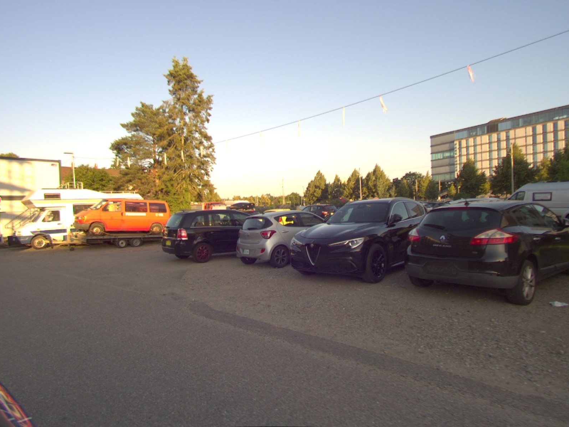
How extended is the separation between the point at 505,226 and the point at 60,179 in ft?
99.2

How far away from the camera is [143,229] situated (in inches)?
727

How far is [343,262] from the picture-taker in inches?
253

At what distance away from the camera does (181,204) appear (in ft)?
139

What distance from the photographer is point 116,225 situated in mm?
17544

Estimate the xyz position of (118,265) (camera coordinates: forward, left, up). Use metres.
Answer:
(11.22, 5.30, -1.63)

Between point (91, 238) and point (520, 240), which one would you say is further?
point (91, 238)

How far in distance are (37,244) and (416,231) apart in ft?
61.2

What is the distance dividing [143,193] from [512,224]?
153 feet

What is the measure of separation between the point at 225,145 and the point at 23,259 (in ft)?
30.4

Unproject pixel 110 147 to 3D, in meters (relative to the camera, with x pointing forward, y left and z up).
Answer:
(48.77, 24.19, 8.98)

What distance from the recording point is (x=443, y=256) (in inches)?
208

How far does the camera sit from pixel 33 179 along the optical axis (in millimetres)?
25769

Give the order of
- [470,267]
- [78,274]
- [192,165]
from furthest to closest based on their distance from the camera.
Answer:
[192,165] → [78,274] → [470,267]

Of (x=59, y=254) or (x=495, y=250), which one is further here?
(x=59, y=254)

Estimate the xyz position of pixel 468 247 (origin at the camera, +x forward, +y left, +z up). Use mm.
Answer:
(5100, -2612, -471)

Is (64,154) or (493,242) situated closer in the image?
(493,242)

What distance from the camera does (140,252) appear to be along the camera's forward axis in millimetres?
15658

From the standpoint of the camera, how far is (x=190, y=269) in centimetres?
1003

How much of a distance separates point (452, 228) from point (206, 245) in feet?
25.0

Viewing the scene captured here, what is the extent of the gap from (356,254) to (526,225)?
256cm

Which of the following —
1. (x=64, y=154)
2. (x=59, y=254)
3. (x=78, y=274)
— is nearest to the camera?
(x=78, y=274)

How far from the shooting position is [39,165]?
26047 mm
